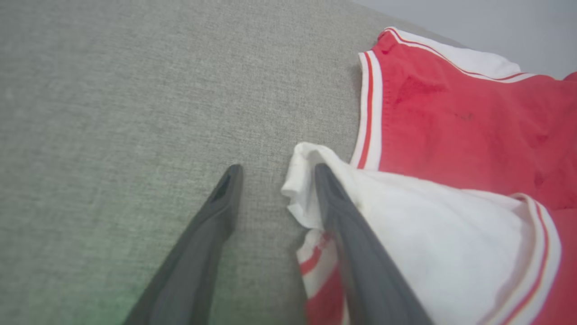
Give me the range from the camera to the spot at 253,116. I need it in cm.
12.6 centimetres
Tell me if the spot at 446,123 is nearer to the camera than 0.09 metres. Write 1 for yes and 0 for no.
0
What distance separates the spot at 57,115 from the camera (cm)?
9.9 centimetres
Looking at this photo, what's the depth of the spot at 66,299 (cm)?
7.0 centimetres
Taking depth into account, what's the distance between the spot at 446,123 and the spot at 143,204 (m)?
0.189 metres
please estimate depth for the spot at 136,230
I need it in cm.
8.5 centimetres
